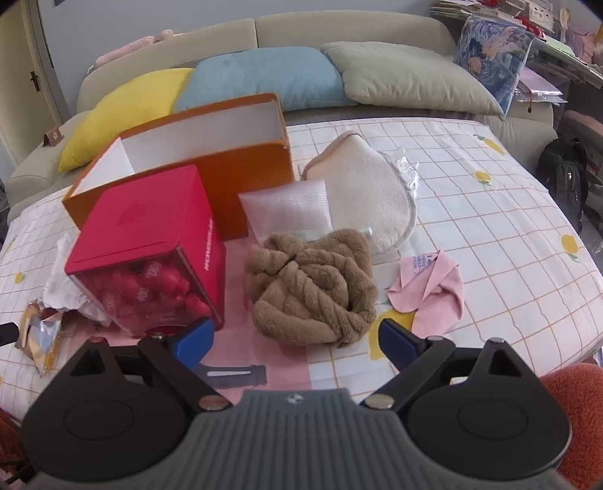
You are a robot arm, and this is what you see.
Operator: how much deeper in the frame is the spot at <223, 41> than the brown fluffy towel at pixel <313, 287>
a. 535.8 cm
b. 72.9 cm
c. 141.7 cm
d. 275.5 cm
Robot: b
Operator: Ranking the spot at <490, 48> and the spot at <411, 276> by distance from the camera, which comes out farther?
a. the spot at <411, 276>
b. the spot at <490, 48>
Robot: b
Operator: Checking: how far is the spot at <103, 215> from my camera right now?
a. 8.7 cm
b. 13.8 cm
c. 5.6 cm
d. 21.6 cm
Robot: d
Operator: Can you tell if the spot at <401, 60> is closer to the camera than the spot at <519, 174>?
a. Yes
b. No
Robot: b
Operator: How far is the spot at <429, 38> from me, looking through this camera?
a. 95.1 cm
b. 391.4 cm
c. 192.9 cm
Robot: a
